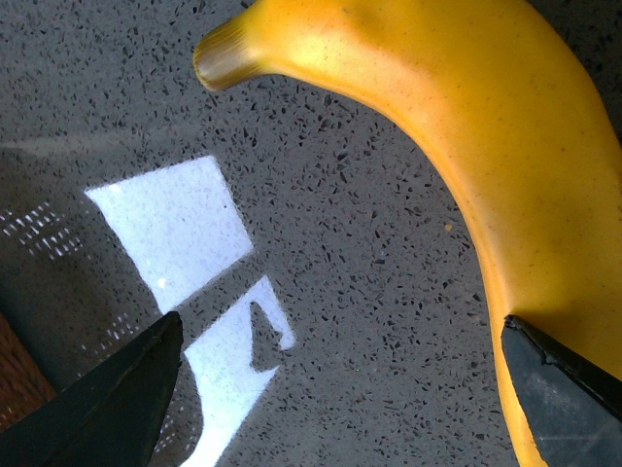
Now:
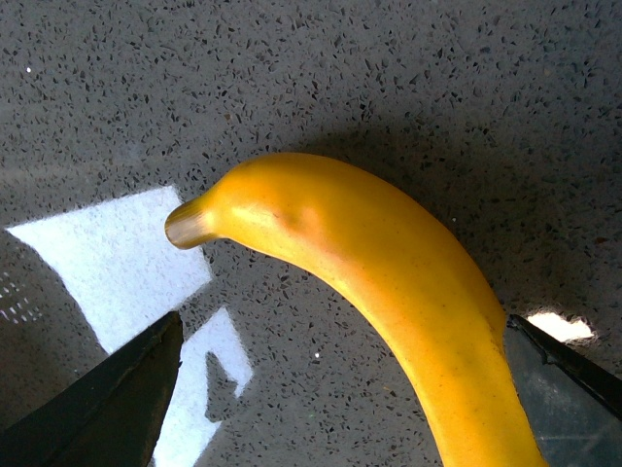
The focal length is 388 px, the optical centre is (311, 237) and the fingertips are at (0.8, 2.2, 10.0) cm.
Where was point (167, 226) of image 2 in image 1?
[197, 58]
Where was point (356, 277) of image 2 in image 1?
[444, 103]
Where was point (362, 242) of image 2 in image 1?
[463, 48]
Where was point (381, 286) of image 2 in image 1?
[478, 116]
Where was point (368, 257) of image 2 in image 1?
[469, 70]
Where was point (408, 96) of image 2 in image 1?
out of view
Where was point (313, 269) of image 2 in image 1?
[384, 97]
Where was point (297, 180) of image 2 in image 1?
out of view
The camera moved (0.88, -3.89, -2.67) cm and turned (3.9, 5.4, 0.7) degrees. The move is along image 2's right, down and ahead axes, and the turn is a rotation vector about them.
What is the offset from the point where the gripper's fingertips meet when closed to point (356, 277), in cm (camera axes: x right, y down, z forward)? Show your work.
Match in image 1: (444, 103)
Lens distortion: small
Corrected for the turn = (444, 103) rotated by (-3.9, -5.4, -0.7) degrees = (401, 134)
Shift in y = 134 − 277 = -143 px
Pixels from centre = 134 − 237 = -103 px
Depth = (focal length × move down − pixels from centre × move ahead) / shift = (388 × (-3.89) − (-103) × (-2.67)) / (-143) = (-1509.32 − 275.01) / (-143) = -1784.33 / (-143) = 12.5 cm
Right of the camera = (x − centre x) × depth / focal length = (356 − 311) × 12.5 / 388 = 1.4 cm
Down from the camera = (y − centre y) × depth / focal length = (277 − 237) × 12.5 / 388 = 1.3 cm
Offset = (right, down, depth) − fingertips = (1.4, 1.3, 12.5) − (0.8, 2.2, 10.0) = (0.6, -0.9, 2.5) cm
Between the fingers? no
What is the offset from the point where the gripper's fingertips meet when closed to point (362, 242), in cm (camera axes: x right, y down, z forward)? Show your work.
Match in image 1: (463, 48)
Lens distortion: small
Corrected for the turn = (463, 48) rotated by (-3.9, -5.4, -0.7) degrees = (416, 83)
Shift in y = 83 − 242 = -159 px
Pixels from centre = 83 − 237 = -154 px
Depth = (focal length × move down − pixels from centre × move ahead) / shift = (388 × (-3.89) − (-154) × (-2.67)) / (-159) = (-1509.32 − 411.18) / (-159) = -1920.5 / (-159) = 12.1 cm
Right of the camera = (x − centre x) × depth / focal length = (362 − 311) × 12.1 / 388 = 1.6 cm
Down from the camera = (y − centre y) × depth / focal length = (242 − 237) × 12.1 / 388 = 0.2 cm
Offset = (right, down, depth) − fingertips = (1.6, 0.2, 12.1) − (0.8, 2.2, 10.0) = (0.8, -2.0, 2.1) cm
Between the fingers? no
